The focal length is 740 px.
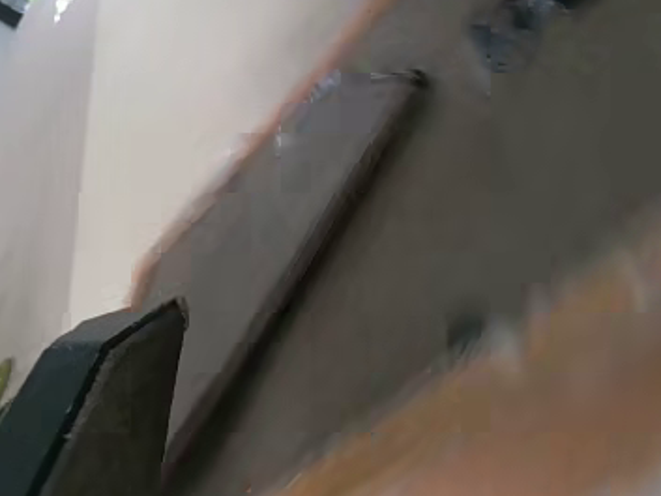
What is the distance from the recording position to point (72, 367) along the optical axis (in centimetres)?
7.8

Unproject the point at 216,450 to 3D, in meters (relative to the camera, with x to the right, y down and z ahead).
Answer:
(-0.017, 0.030, 0.110)

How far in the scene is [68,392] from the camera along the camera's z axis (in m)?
0.074

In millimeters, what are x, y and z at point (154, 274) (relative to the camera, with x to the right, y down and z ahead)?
(-41, 6, 176)

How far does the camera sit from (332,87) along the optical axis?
0.473 ft

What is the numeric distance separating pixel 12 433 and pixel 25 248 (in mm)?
371

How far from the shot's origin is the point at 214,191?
17.5 centimetres

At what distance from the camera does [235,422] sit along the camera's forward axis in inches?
4.34

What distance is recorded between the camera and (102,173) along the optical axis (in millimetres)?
354

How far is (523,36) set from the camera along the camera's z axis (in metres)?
0.111

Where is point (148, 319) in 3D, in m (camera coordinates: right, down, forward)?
(-0.022, 0.009, 0.092)

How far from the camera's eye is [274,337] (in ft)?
0.379

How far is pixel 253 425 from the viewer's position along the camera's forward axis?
107 millimetres
